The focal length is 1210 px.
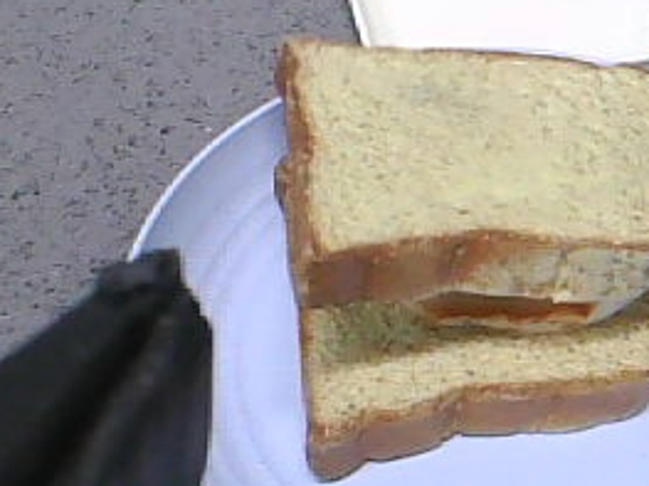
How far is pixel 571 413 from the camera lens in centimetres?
35.1

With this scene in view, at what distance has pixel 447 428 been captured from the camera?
0.35 m

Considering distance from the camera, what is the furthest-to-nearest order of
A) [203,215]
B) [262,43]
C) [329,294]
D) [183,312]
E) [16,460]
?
[262,43], [203,215], [329,294], [183,312], [16,460]

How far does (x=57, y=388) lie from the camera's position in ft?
0.30

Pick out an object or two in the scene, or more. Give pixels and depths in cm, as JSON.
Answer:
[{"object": "egg", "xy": [551, 287], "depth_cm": 33.0}]

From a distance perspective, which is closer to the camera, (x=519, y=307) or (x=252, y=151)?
(x=519, y=307)

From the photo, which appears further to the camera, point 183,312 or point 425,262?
point 425,262

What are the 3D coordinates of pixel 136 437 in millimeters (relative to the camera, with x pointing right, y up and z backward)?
(-14, -14, -98)

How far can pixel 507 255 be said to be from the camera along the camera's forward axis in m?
0.33

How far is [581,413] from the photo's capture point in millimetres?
352

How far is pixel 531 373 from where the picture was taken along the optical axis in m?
0.35

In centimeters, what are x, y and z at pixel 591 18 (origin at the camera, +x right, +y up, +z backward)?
(11.2, 9.4, -49.7)

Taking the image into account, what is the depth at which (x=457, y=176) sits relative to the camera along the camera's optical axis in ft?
1.15

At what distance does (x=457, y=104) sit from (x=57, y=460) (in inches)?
11.92

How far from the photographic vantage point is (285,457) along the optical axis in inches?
14.08

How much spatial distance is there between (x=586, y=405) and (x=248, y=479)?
9.6 centimetres

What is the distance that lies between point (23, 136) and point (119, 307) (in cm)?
38.5

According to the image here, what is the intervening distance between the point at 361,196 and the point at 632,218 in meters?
0.08
